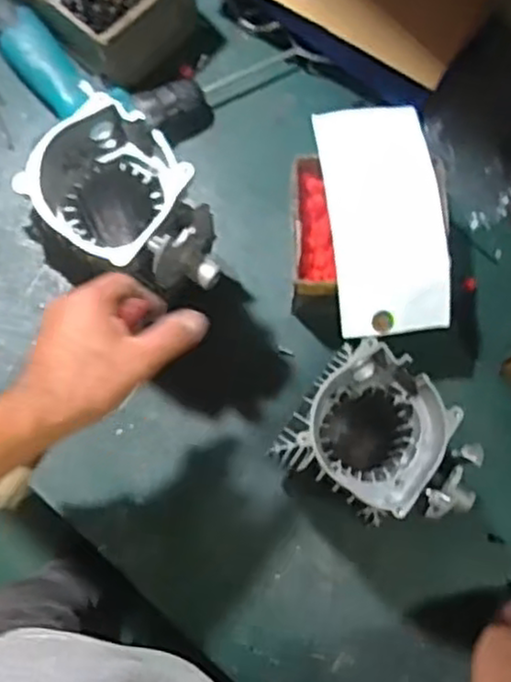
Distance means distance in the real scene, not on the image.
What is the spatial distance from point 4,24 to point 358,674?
76.5 centimetres

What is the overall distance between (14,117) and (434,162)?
1.501ft

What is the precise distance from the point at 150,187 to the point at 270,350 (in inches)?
8.14

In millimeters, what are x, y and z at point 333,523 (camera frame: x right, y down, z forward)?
(82, 193, 727)

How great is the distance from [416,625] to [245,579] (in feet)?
0.62

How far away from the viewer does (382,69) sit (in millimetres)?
794

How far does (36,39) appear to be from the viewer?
792mm

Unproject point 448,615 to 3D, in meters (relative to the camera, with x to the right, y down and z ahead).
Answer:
(0.207, 0.295, 0.721)

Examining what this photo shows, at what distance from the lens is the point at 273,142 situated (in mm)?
825

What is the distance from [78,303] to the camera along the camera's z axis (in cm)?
51.3

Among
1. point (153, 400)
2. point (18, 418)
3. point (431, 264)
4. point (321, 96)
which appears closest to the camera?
point (18, 418)

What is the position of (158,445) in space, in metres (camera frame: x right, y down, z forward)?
(-0.101, 0.111, 0.743)

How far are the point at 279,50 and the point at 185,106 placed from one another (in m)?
0.14

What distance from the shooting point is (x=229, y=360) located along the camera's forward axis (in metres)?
0.76

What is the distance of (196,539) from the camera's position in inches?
28.51

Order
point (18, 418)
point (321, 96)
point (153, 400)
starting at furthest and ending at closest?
point (321, 96) → point (153, 400) → point (18, 418)

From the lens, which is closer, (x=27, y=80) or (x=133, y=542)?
(x=133, y=542)

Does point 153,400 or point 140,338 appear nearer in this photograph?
point 140,338

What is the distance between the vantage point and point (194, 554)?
72.1 cm

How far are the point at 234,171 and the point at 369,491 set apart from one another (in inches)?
16.39

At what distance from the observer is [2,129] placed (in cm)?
82.4

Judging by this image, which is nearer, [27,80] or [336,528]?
[336,528]

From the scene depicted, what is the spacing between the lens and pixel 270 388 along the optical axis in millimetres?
748
